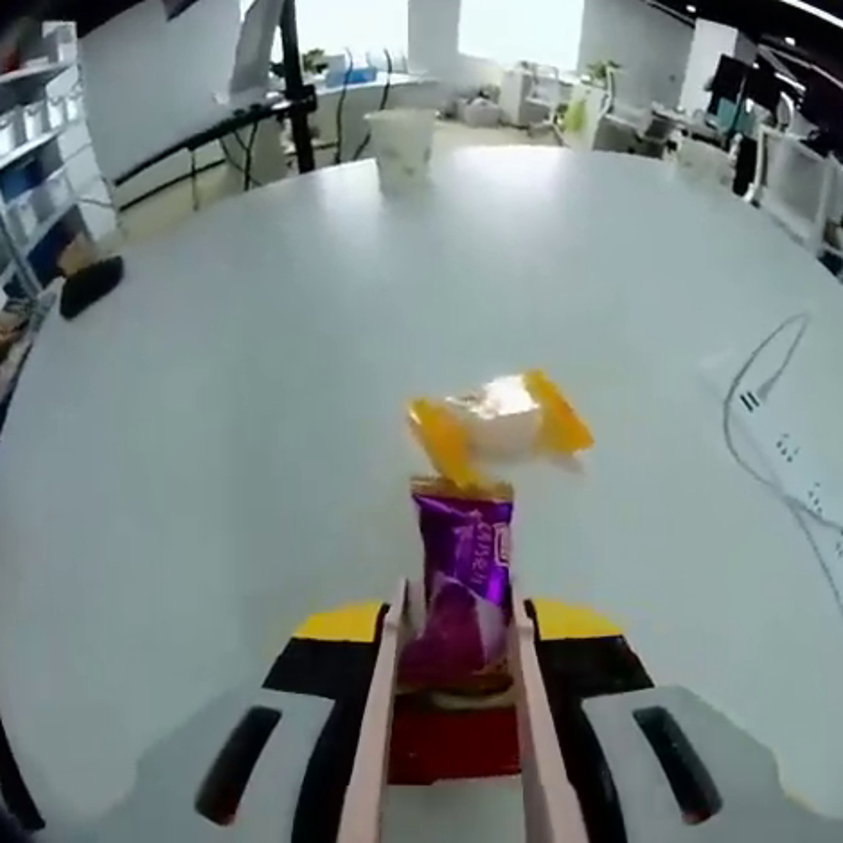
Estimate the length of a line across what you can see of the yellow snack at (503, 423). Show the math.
True span ≈ 6.7 cm
Endpoints: (424, 450), (568, 402)
Span in pixels = √((568 - 424)² + (450 - 402)²) = 152 px
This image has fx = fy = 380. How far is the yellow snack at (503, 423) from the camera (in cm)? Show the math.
Depth = focal length · true span / span in pixels = 380 · 6.7 / 152 = 16.8 cm
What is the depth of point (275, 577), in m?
0.138
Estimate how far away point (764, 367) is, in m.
0.225
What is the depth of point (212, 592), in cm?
13.1
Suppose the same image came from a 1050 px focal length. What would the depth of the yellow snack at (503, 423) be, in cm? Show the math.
Depth = focal length · true span / span in pixels = 1050 · 6.7 / 152 = 46.3 cm
